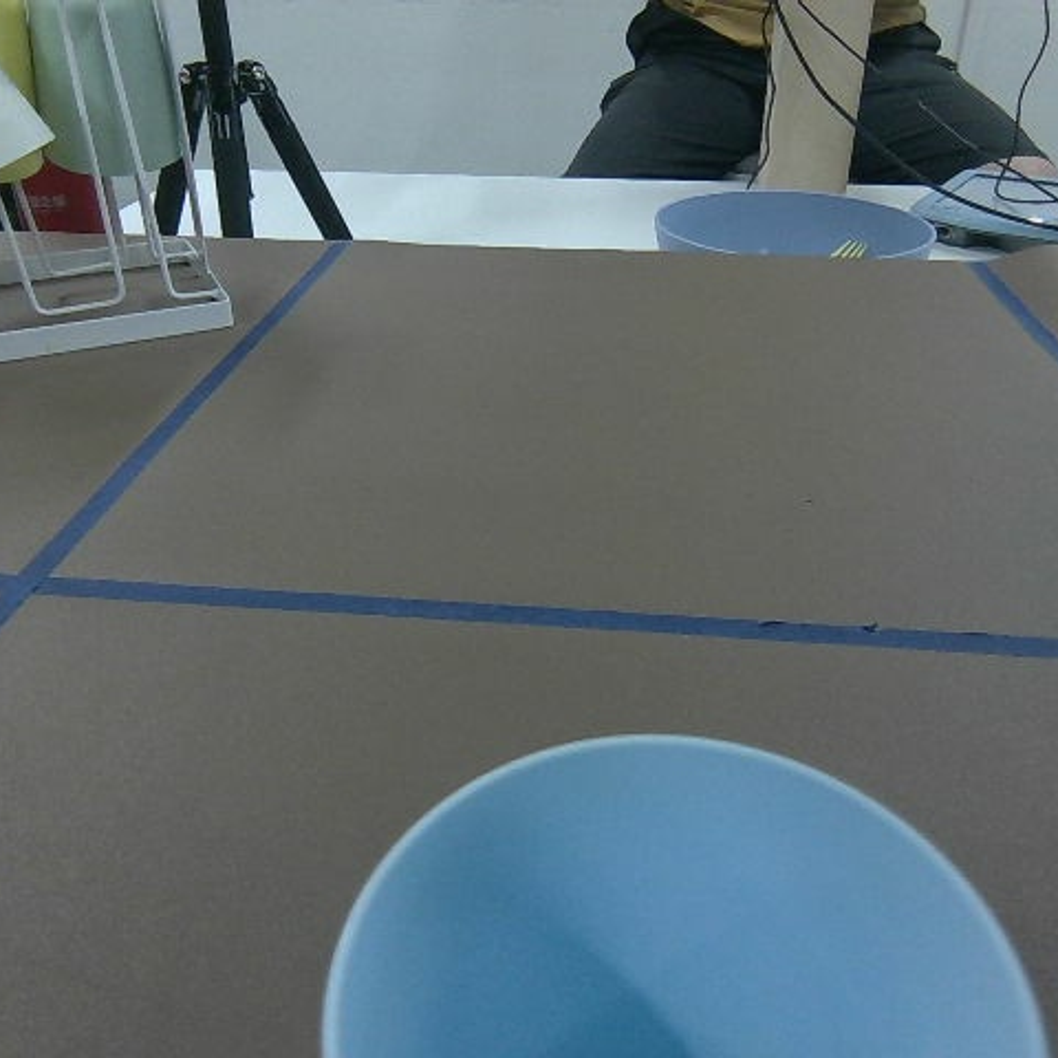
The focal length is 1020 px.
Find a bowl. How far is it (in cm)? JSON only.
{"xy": [732, 221], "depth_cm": 80.8}
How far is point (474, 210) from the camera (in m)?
1.139
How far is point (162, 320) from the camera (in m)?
0.522
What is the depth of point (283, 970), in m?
0.215
